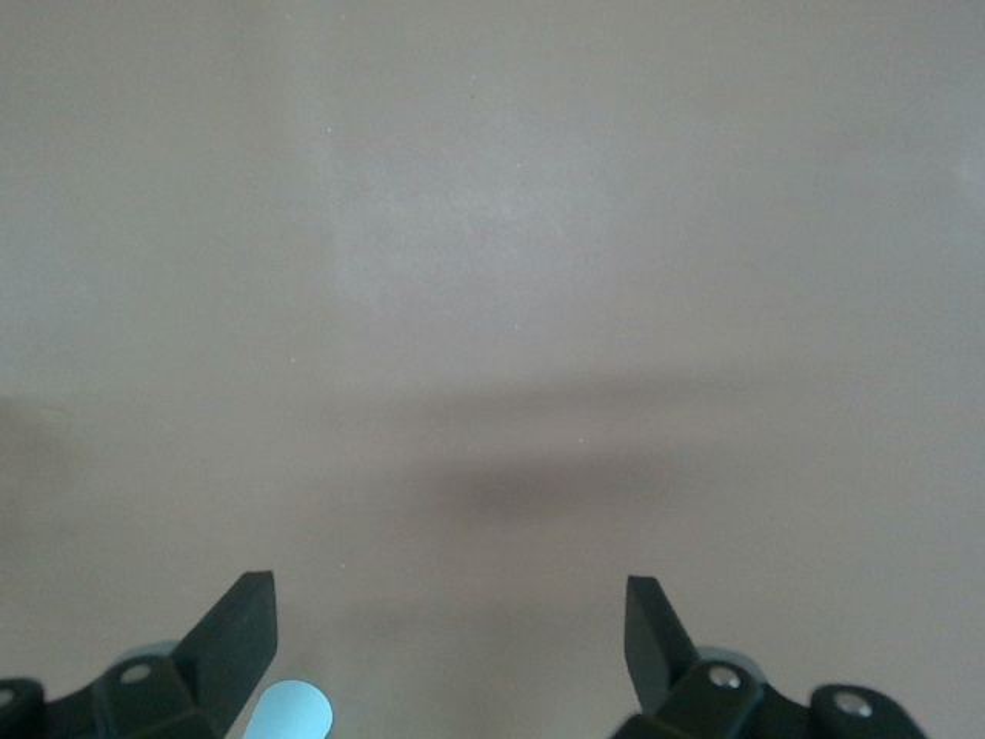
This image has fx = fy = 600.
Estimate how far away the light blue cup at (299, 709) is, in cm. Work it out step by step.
Physical span ≈ 7.2 cm
Endpoints: (254, 709), (331, 709)
Apparent span = 331 - 254 = 77 px
Depth = focal length × physical span / apparent span = 600 × 7.2 / 77 = 56.1 cm
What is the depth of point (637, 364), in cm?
52.9
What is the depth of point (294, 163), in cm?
51.5
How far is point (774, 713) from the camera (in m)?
0.10
